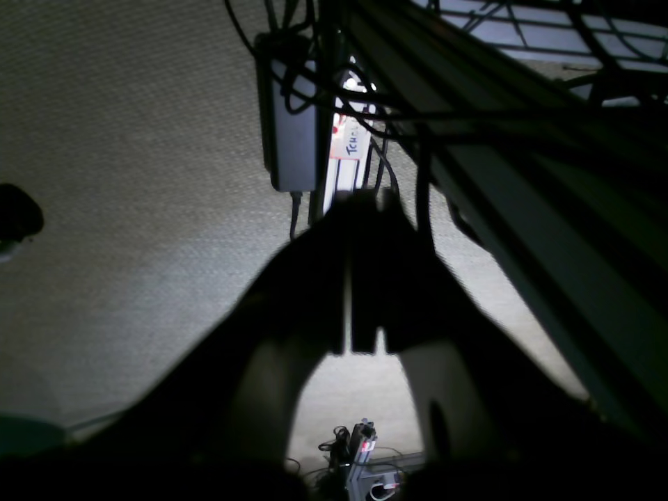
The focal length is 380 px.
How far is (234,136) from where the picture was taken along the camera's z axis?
63.5cm

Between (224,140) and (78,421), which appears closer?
(224,140)

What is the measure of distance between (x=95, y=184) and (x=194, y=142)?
18.2 cm

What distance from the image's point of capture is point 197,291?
2.714 feet

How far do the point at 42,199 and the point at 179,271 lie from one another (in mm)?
247

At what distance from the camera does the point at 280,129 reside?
1.849 feet

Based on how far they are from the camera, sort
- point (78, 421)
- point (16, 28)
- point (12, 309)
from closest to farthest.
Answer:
point (16, 28) < point (12, 309) < point (78, 421)

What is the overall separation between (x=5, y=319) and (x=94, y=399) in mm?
314

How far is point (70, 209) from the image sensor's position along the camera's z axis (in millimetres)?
682

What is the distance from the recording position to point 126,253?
749 mm

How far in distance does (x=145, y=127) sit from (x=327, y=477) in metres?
1.488

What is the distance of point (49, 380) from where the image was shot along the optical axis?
0.945 meters

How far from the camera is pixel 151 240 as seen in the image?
73.8 cm

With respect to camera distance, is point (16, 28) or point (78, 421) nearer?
point (16, 28)

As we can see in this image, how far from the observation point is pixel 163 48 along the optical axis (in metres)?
0.553

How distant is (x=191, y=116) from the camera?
61.1 cm

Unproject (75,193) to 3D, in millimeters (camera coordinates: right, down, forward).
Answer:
(-428, -96, 666)

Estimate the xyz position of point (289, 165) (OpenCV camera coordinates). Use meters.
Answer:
(-0.067, -0.132, 0.599)

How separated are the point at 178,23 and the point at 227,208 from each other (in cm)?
29.3

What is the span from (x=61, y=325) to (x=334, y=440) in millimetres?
933

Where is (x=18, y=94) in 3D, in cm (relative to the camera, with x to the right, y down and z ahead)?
(-44.6, -22.2, 57.1)

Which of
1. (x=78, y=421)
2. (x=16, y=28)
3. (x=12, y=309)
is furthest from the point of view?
(x=78, y=421)

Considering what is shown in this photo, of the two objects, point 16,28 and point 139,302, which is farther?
point 139,302
